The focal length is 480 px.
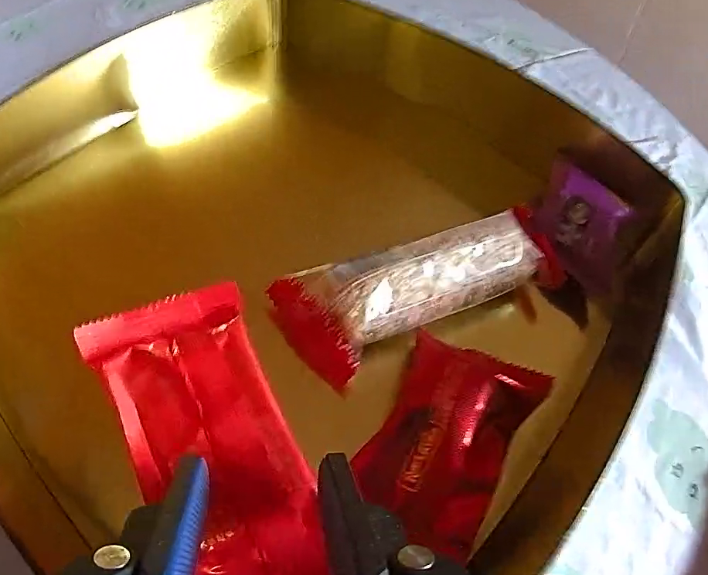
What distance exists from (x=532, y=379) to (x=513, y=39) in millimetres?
319

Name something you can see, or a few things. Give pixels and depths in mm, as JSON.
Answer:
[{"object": "gold tin", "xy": [636, 295], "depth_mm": 188}]

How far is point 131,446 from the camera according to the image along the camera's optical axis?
0.415 ft

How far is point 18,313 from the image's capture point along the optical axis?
0.165 m

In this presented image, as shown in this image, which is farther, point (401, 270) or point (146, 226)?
point (146, 226)

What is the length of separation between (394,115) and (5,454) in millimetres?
249

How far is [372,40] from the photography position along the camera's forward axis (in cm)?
25.8

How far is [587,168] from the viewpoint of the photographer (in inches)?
8.62

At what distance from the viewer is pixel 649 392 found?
0.604 ft

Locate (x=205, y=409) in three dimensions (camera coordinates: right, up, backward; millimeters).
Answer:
(-45, -38, -138)

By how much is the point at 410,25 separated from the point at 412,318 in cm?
17.2

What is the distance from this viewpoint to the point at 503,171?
244mm

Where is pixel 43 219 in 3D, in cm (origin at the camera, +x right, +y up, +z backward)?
(-14.7, 3.7, -19.3)

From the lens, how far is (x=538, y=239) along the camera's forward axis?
7.60 inches

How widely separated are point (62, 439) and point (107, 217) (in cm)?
10.6

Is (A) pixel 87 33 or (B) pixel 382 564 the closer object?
(B) pixel 382 564

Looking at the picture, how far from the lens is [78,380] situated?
154 millimetres
